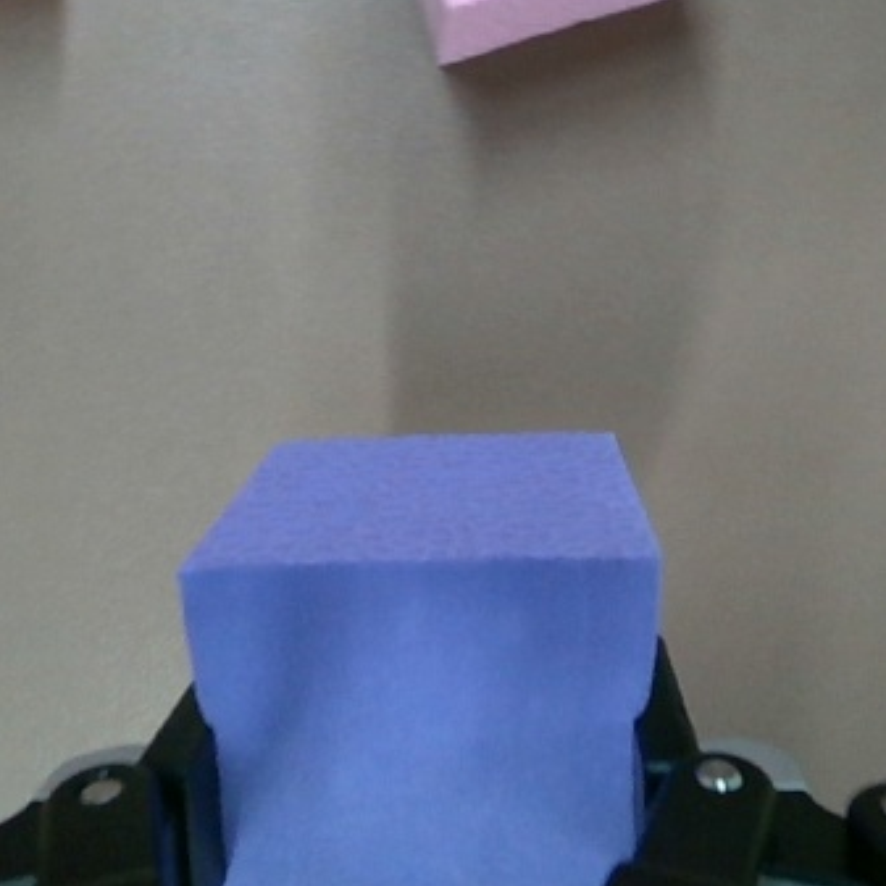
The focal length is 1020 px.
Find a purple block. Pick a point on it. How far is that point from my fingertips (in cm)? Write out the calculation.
Where the fingertips would meet: at (438, 682), depth: about 16.4 cm
Purple block: at (421, 616), depth: about 12.6 cm
Ahead = object depth - fingertip depth = 12.6 - 16.4 = -3.8 cm
Right of the fingertips: about 0.0 cm
Down from the fingertips: about -2.2 cm
Distance = sqrt(ahead^2 + right^2 + down^2) = sqrt((-3.8)^2 + 0.0^2 + (-2.2)^2) = 4.4 cm
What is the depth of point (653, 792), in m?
0.120
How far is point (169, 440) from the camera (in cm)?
23.8
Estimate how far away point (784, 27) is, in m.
0.239
